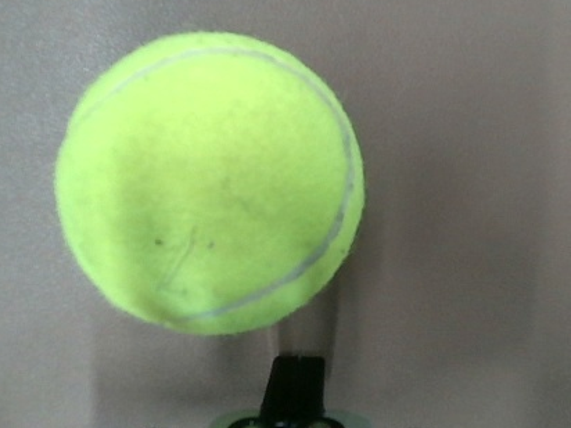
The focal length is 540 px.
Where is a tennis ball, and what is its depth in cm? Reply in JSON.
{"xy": [208, 182], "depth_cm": 9.4}
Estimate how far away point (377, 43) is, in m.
0.152
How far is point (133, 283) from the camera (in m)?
0.099
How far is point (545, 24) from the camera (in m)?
0.160
